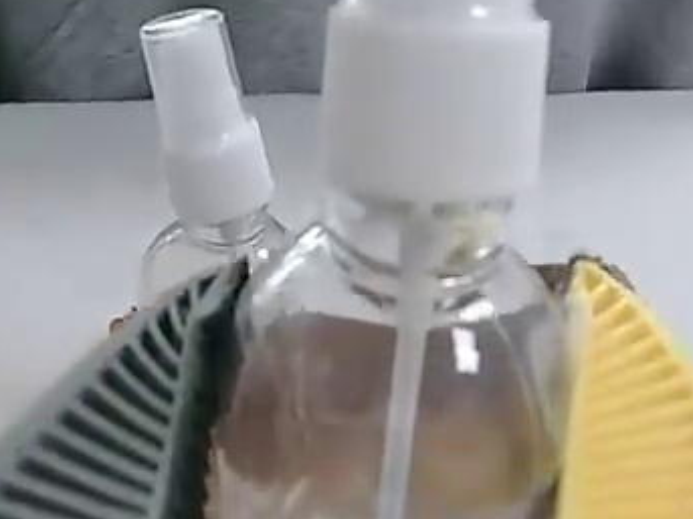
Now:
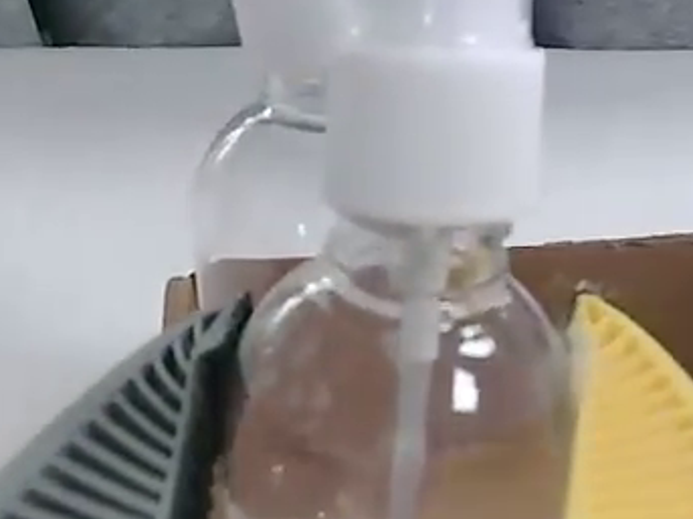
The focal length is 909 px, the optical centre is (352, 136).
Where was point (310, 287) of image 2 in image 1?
moved
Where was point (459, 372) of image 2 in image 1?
moved
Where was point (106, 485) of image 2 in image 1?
on the gripper
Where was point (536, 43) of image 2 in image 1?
hidden
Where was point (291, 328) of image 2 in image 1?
moved
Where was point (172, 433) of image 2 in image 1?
on the gripper
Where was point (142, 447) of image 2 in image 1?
on the gripper
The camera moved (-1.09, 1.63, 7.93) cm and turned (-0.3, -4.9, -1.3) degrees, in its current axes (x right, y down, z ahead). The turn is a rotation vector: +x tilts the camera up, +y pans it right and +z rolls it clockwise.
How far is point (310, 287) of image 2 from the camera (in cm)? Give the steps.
Match in image 1: it moved, so can't triangulate
Depth ≈ 11.1 cm
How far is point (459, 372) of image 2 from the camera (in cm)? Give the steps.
Match in image 1: it moved, so can't triangulate
Depth ≈ 10.5 cm
